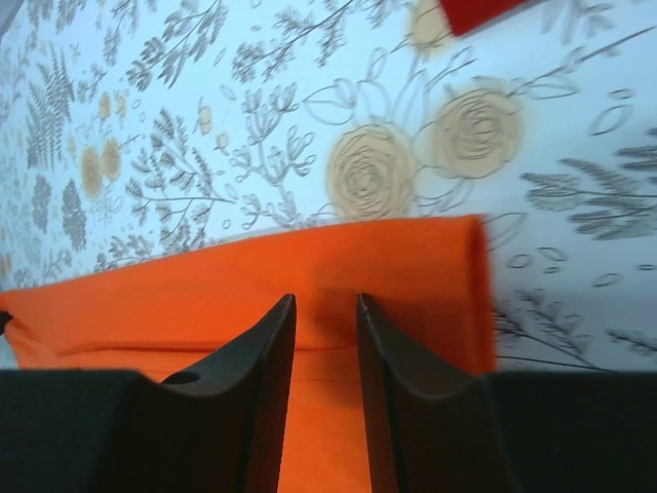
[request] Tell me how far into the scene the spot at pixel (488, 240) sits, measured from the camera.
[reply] 0.12 m.
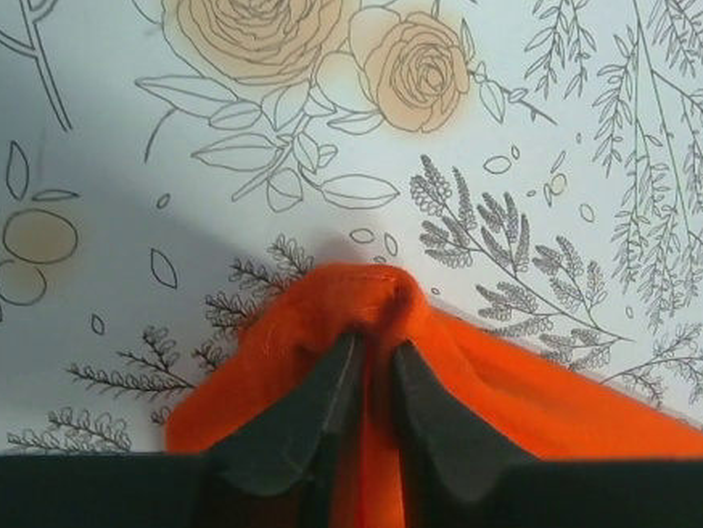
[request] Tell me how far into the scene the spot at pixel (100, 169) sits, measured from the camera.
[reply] 0.12 m.
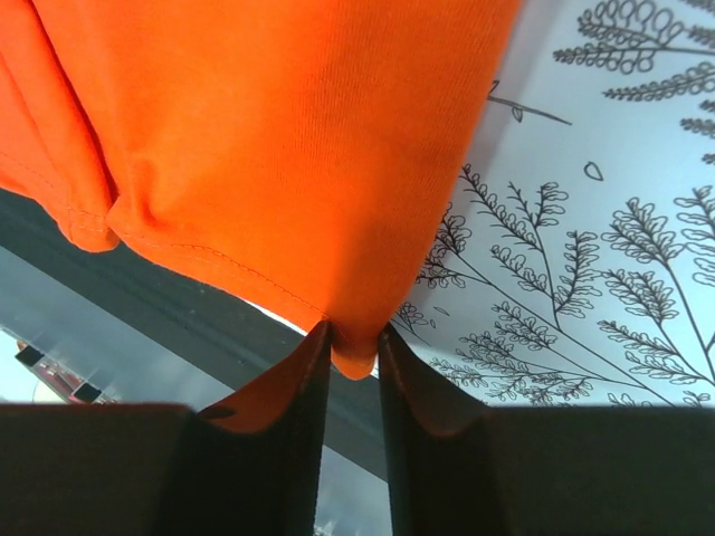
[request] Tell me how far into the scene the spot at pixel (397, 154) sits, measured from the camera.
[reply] 0.09 m.
